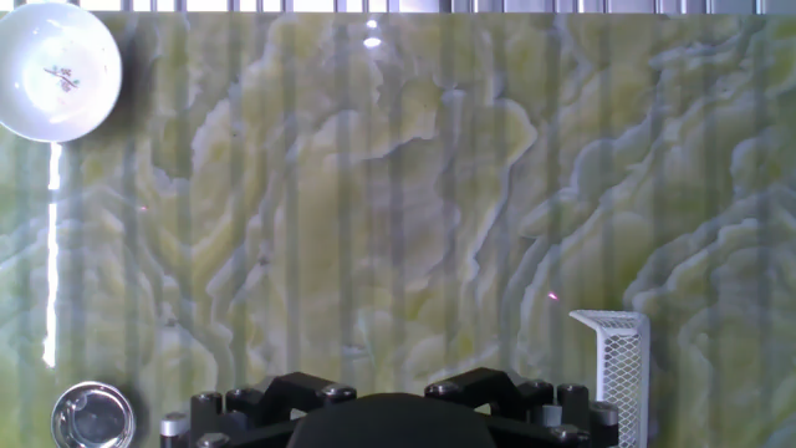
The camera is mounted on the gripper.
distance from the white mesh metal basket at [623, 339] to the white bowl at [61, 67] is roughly 44 centimeters
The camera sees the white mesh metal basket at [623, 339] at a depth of 37 centimeters.
